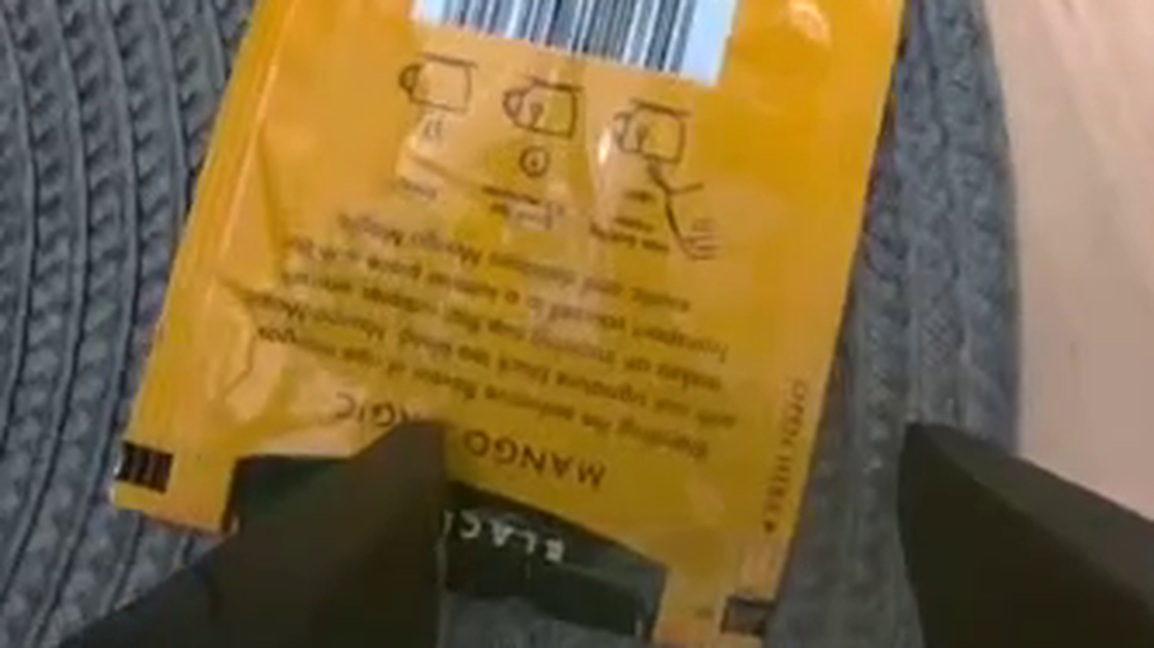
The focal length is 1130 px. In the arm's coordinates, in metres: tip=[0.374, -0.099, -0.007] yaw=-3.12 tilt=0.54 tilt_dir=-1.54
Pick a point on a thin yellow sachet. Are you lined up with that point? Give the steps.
Thin yellow sachet: at (521, 244)
Going straight down, the gripper lands at: (684, 471)
Error right in the image ~ -0.016 m
Error up in the image ~ 0.021 m
Image right, in the arm's axes = (cos(yaw), sin(yaw)) = (cos(-3.12), sin(-3.12)) = (-1.000, -0.022)
Image up, in the arm's axes = (-sin(yaw), cos(yaw)) = (0.022, -1.000)
Move = error right * image right + error up * image up = -0.016 * (-1.000, -0.022) + 0.021 * (0.022, -1.000) = (0.016, -0.021) m
Target = tip + move = (0.374, -0.099) + (0.016, -0.021) = (0.390, -0.120) m
Distance to move = sqrt(0.016**2 + (-0.021)**2) = 0.026 m
Lined up (within 0.02 m)? 0.026 >= 0.02, so no
